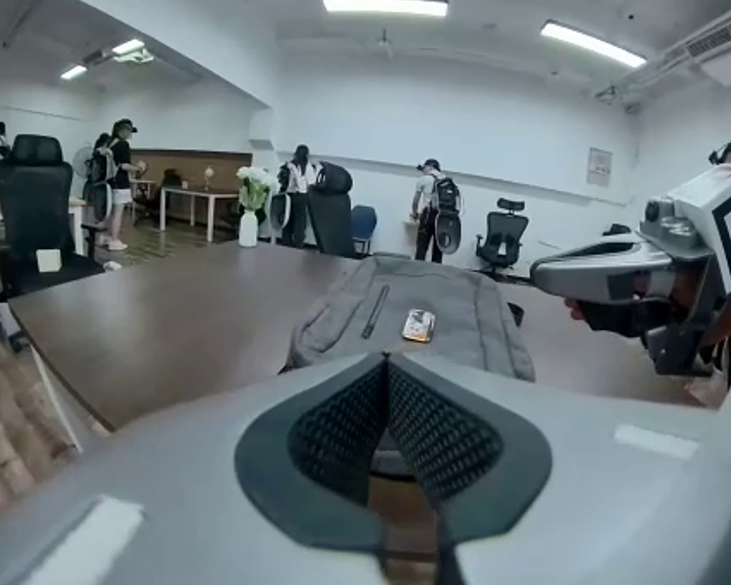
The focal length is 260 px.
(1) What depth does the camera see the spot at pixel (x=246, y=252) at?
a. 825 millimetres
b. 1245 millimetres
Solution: a. 825 millimetres
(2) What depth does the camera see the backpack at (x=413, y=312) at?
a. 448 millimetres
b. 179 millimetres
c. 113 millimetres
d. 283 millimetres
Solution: a. 448 millimetres
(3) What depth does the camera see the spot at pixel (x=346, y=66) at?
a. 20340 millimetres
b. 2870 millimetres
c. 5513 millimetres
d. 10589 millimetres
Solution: b. 2870 millimetres
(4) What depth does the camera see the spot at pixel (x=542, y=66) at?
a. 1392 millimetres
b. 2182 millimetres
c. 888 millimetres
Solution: b. 2182 millimetres
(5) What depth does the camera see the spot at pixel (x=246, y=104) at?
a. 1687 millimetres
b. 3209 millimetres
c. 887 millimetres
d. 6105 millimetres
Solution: b. 3209 millimetres
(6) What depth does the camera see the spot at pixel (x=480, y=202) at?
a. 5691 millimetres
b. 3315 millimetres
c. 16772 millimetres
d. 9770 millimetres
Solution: b. 3315 millimetres
